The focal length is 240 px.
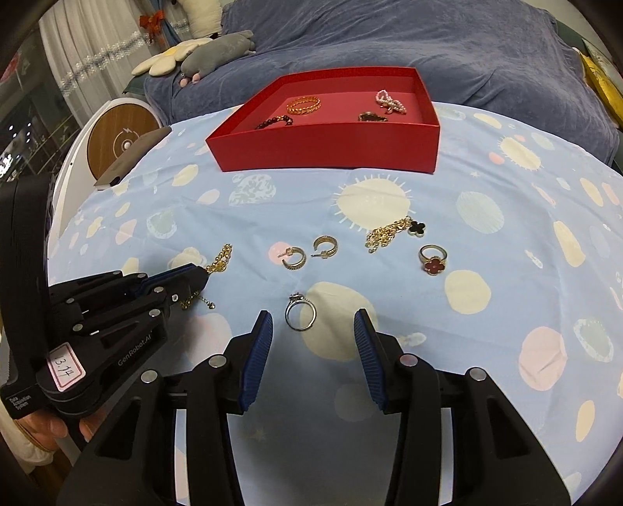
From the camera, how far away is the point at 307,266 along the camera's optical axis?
16.9 centimetres

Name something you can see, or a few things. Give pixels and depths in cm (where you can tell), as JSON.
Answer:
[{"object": "blue blanket", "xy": [389, 42]}, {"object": "black clover", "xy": [393, 231], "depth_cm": 17.1}, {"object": "silver ring", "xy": [300, 314]}, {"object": "gold bangle", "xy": [304, 104]}, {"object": "pearl bracelet", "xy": [390, 100]}, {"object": "red box", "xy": [331, 150], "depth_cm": 20.8}]

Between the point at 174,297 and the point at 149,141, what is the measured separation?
510 mm

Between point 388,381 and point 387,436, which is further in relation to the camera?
point 387,436

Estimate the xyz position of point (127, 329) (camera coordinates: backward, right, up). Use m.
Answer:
(-0.091, -0.094, -0.039)

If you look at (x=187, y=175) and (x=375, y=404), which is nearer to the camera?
(x=375, y=404)

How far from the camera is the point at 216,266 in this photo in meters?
0.185

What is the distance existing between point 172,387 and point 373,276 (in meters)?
0.131

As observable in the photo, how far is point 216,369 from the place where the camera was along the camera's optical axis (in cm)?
7.1

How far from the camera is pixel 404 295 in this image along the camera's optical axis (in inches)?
5.59

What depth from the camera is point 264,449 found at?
101mm

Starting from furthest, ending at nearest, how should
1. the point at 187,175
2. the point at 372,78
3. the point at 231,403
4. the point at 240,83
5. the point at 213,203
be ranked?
the point at 240,83
the point at 372,78
the point at 187,175
the point at 213,203
the point at 231,403

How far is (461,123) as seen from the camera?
242 millimetres

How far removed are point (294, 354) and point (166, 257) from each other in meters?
0.160

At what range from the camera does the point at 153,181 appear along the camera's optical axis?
31.1 cm

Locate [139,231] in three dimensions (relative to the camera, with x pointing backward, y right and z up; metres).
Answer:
(-0.245, -0.216, 0.027)

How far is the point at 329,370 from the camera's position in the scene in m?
0.125

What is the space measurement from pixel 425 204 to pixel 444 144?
10.5 centimetres
